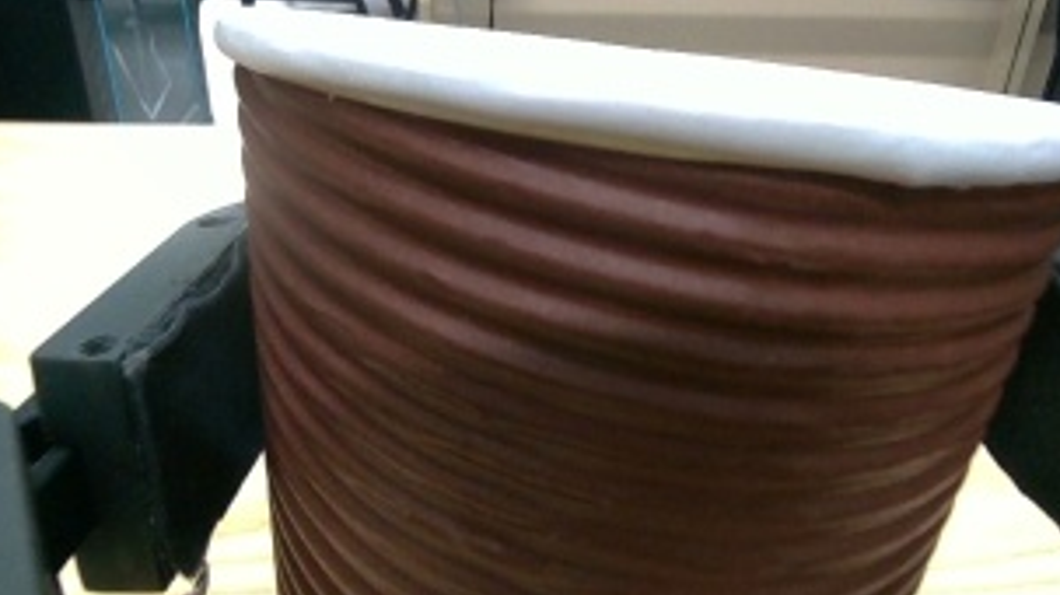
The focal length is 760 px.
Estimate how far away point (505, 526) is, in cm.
5.8
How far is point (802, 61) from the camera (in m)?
1.563
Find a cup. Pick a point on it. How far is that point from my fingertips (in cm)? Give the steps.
Where the fingertips would meet: at (607, 236), depth: about 11.2 cm
Cup: at (648, 351), depth: about 5.1 cm
Ahead = object depth - fingertip depth = 5.1 - 11.2 = -6.1 cm
Right of the fingertips: about -0.2 cm
Down from the fingertips: about 0.4 cm
Straight-line distance = sqrt(ahead^2 + right^2 + down^2) = sqrt((-6.1)^2 + (-0.2)^2 + 0.4^2) = 6.1 cm
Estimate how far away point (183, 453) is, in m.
0.067
